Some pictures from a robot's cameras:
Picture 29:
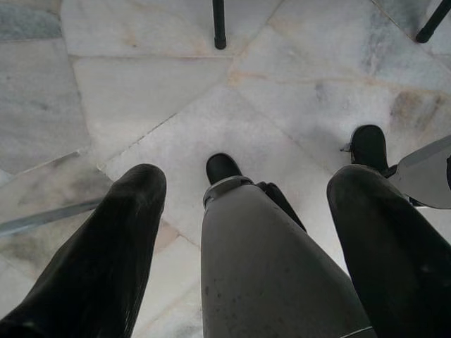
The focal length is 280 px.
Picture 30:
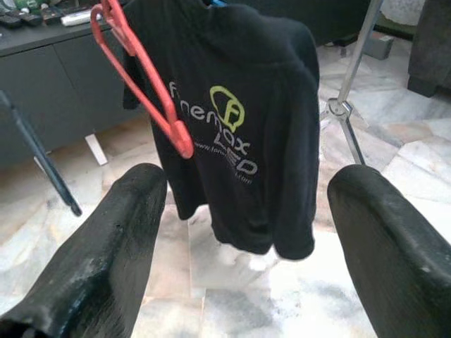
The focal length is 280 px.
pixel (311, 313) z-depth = 30 inches.
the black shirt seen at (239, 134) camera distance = 15 inches.
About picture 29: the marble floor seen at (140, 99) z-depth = 23 inches.
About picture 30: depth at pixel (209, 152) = 18 inches.
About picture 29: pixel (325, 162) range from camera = 24 inches.
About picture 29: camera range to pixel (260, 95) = 23 inches.
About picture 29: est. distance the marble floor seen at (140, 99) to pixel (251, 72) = 9 inches.
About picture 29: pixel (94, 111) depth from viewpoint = 23 inches.
